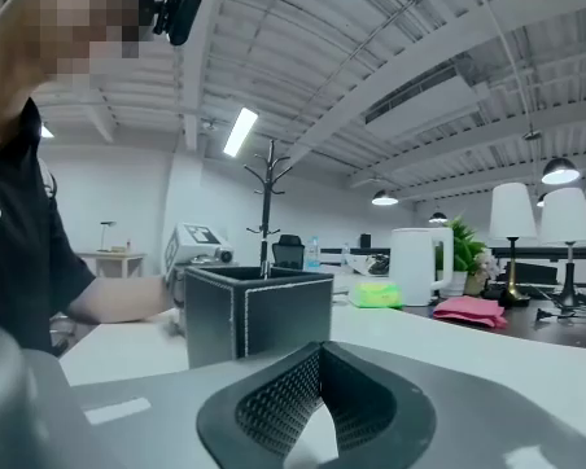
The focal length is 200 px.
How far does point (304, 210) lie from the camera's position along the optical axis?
13.173 ft

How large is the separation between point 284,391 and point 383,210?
4847 mm

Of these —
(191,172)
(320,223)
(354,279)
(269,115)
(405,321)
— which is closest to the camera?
(405,321)

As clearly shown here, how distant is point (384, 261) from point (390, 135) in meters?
2.275

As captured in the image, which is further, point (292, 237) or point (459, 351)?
point (292, 237)

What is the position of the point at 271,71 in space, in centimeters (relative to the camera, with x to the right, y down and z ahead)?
(-31.2, -194.2, 201.0)

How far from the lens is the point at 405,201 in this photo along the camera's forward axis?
4.468 m

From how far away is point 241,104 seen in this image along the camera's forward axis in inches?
101.88

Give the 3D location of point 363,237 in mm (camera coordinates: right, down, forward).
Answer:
(1317, 52, 3499)

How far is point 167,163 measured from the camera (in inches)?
127.20

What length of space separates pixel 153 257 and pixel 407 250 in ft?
12.476

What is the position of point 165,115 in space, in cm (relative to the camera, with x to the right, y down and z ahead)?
(-212.0, -192.9, 274.0)

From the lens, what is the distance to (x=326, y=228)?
4143 millimetres

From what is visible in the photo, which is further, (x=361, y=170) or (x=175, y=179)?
(x=361, y=170)

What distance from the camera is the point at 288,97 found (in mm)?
2425

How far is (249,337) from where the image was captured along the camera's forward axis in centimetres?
9.5

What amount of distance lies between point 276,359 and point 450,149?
3773 millimetres

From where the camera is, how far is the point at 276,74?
2.051m

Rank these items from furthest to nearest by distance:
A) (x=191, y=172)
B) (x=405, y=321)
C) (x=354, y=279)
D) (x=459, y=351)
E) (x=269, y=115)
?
1. (x=191, y=172)
2. (x=269, y=115)
3. (x=354, y=279)
4. (x=405, y=321)
5. (x=459, y=351)

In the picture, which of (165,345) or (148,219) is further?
(148,219)

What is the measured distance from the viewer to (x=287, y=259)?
2.767 m

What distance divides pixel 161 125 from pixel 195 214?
1710 mm

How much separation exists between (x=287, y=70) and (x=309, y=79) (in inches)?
11.45
